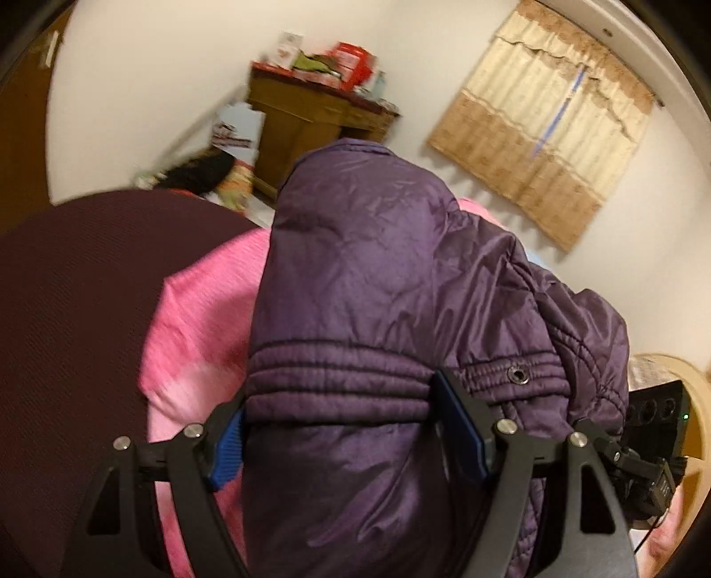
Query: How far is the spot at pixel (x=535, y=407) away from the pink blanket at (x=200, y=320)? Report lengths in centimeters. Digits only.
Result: 19.8
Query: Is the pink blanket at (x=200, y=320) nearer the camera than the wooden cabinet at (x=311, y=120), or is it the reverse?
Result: pink blanket
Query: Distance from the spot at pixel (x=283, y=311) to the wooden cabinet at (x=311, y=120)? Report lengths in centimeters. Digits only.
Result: 139.5
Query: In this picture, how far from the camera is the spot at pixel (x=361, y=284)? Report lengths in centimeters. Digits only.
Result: 10.1
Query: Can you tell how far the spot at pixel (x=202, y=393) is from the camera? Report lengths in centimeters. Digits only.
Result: 13.0
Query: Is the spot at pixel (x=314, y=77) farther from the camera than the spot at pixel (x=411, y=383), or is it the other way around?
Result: spot at pixel (x=314, y=77)
